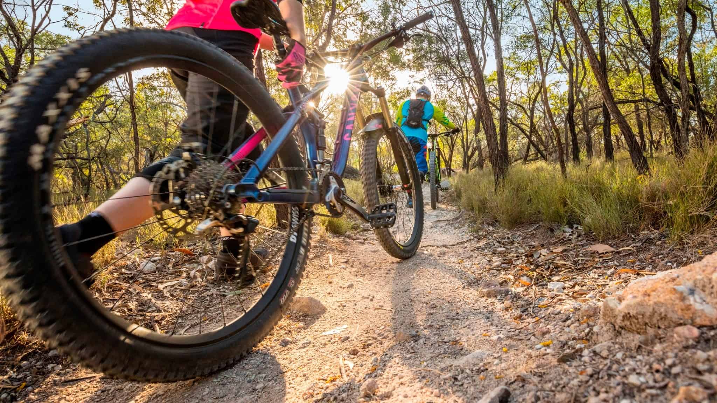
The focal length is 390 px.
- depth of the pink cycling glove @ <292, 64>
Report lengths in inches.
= 53.1
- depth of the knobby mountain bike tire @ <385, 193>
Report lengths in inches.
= 86.1
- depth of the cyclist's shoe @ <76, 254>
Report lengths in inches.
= 31.8
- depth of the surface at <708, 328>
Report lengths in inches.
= 26.5
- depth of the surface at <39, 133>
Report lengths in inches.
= 27.3
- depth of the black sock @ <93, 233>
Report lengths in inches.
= 34.2
